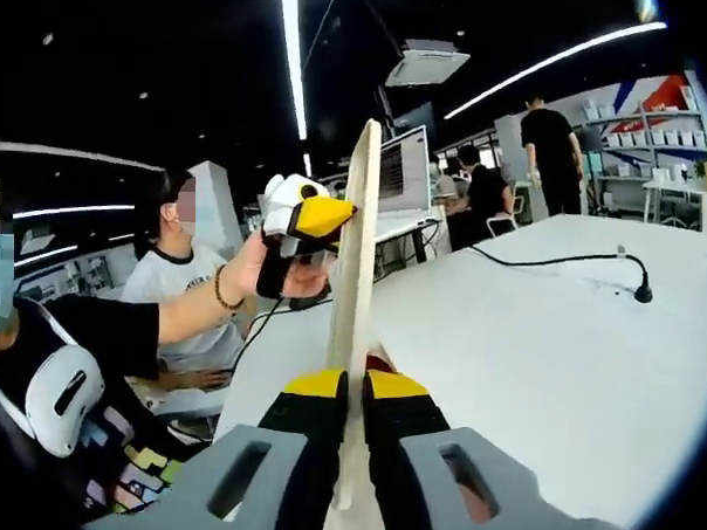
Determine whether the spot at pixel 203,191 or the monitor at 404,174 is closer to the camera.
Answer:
the monitor at 404,174
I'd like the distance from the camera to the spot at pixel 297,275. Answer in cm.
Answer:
approx. 27 cm
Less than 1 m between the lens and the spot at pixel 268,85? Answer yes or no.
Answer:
no
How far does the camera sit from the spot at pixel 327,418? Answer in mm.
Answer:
approx. 70 mm
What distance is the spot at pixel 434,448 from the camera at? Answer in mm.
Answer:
approx. 49 mm
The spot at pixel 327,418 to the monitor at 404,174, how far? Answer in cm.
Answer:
approx. 66 cm
